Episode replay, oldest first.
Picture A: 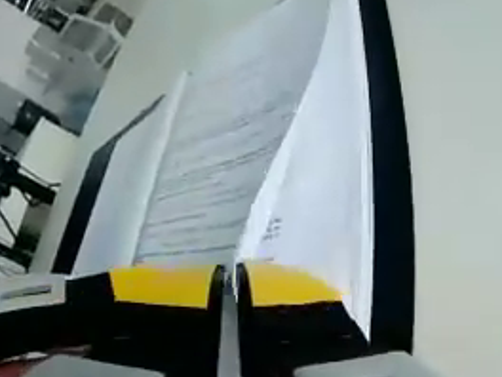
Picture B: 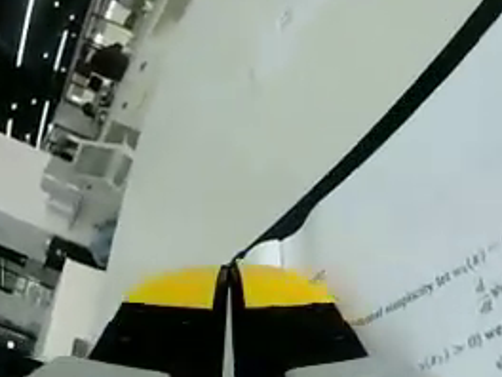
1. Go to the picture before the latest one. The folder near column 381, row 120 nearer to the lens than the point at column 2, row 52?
Yes.
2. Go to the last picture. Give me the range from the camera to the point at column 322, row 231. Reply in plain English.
The depth is 12 centimetres.
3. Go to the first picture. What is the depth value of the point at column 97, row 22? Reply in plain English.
The camera is 293 centimetres from the point at column 97, row 22.
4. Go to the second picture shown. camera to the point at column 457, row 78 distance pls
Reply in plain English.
About 8 centimetres from the camera.
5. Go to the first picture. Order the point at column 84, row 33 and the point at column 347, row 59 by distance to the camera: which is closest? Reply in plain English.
The point at column 347, row 59.
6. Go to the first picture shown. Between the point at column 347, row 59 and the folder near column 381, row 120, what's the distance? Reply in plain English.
Straight line: 5 centimetres.
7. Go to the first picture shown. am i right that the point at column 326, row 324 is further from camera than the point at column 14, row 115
No.
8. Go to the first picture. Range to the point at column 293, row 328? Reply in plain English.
Close to 8 centimetres.
